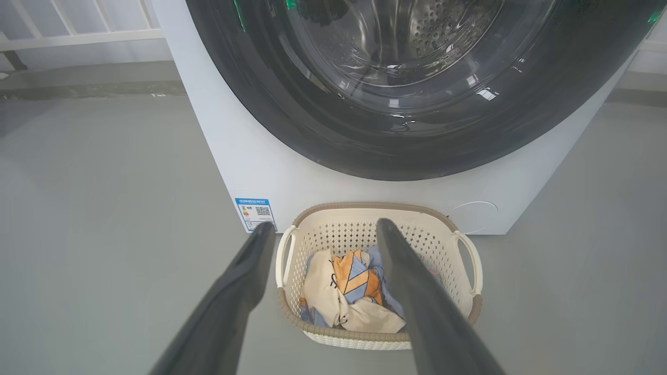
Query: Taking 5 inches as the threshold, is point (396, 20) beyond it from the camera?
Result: Yes
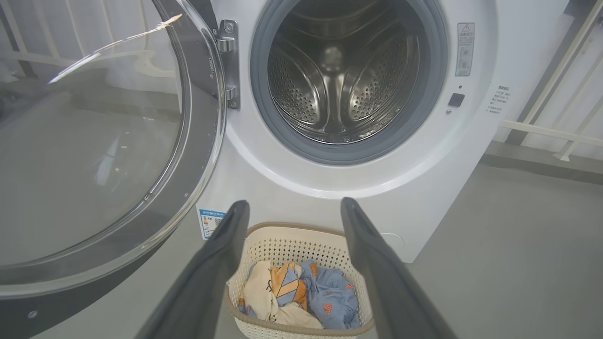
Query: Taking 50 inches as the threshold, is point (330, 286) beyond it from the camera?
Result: No
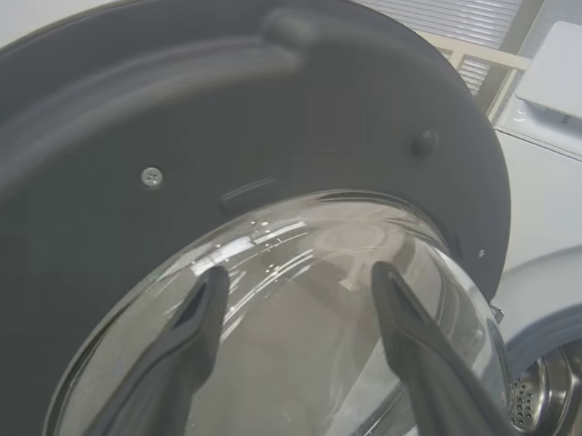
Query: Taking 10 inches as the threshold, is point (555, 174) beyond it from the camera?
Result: Yes
